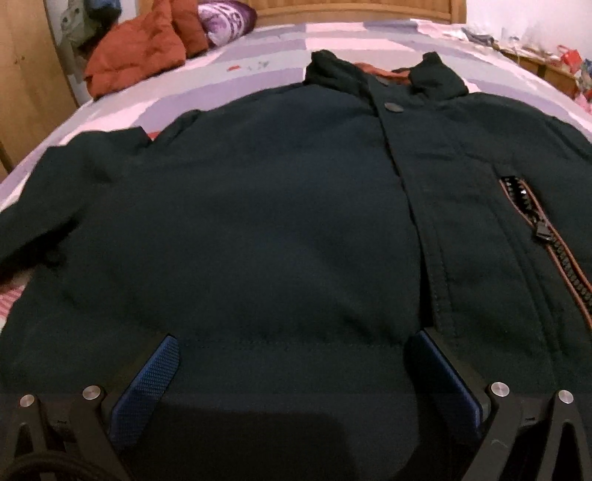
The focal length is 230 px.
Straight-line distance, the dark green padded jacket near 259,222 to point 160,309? 7.6cm
